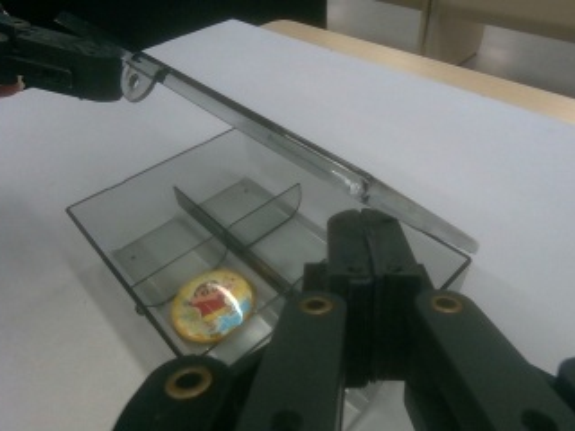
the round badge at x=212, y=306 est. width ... 0.042 m
